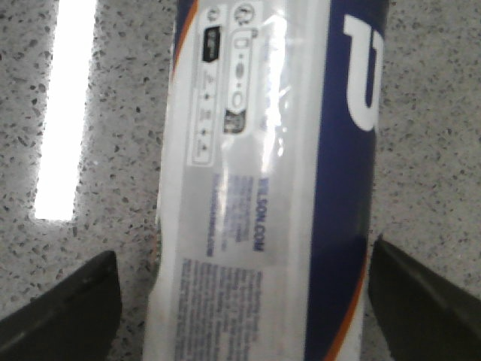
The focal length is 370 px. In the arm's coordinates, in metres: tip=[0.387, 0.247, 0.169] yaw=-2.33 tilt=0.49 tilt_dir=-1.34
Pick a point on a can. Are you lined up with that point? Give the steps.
Can: at (266, 187)
Where the gripper would land: (245, 272)
Error right in the image ≈ -0.004 m
Error up in the image ≈ 0.026 m
Image right, in the arm's axes = (cos(yaw), sin(yaw)) = (cos(-2.33), sin(-2.33)) = (-0.688, -0.725)
Image up, in the arm's axes = (-sin(yaw), cos(yaw)) = (0.725, -0.688)
Move = error right × image right + error up × image up = -0.004 × (-0.688, -0.725) + 0.026 × (0.725, -0.688) = (0.022, -0.015) m
Target = tip + move = (0.387, 0.247) + (0.022, -0.015) = (0.409, 0.232) m
Distance to move = √(0.022² + (-0.015)²) = 0.027 m
Lined up (within 0.02 m)? 0.027 ≥ 0.02, so no
